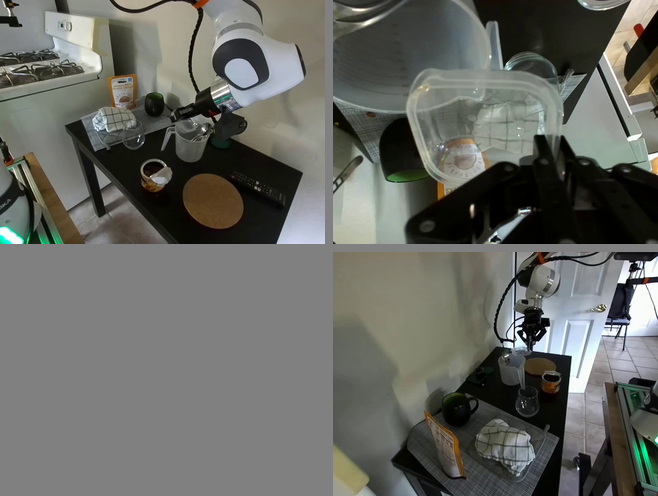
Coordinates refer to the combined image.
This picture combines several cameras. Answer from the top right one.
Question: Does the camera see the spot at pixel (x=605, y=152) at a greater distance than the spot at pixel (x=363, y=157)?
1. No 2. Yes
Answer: 2

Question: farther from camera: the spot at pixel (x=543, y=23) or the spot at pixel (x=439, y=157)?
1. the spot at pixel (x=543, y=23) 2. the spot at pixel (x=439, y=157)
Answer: 1

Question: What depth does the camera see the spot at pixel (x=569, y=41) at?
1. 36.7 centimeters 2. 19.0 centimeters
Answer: 1

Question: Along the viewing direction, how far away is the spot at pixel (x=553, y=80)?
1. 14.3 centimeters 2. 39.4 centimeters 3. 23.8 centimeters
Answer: 2

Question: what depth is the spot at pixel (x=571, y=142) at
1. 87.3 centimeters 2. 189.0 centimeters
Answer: 1

